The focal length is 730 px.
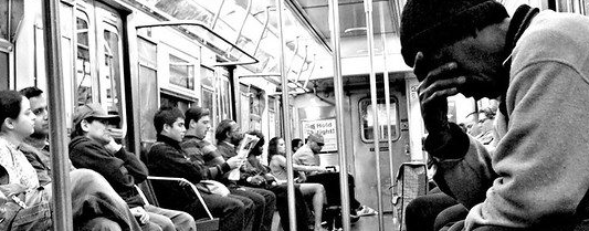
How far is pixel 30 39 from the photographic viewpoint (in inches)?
163

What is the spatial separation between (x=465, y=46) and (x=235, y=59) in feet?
25.2

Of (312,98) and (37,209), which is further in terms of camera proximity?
(312,98)

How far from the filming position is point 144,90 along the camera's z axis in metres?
6.02

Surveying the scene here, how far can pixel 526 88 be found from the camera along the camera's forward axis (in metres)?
1.23

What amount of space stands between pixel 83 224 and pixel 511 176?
199cm

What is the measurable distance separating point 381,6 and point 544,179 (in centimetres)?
820

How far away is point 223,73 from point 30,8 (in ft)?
14.7

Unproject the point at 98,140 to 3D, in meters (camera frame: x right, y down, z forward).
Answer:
(-1.15, 0.15, 4.26)

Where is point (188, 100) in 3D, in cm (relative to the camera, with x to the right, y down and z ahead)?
(-105, -15, 723)

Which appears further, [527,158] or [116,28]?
[116,28]

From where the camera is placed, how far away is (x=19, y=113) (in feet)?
11.0

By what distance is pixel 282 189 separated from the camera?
730cm

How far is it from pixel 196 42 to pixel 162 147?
7.98ft

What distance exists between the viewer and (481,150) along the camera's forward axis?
5.32 feet

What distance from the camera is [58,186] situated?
1144 millimetres

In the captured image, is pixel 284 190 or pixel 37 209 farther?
pixel 284 190

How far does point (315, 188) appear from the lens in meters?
8.33

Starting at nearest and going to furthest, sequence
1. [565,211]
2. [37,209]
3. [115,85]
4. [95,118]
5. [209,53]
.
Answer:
[565,211] → [37,209] → [95,118] → [115,85] → [209,53]

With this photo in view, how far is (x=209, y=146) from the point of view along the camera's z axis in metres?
6.18

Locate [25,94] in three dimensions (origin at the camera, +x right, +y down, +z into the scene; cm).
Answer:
(-137, -11, 369)

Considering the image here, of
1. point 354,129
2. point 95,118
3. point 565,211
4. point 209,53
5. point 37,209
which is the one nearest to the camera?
point 565,211

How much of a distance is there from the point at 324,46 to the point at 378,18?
159 centimetres
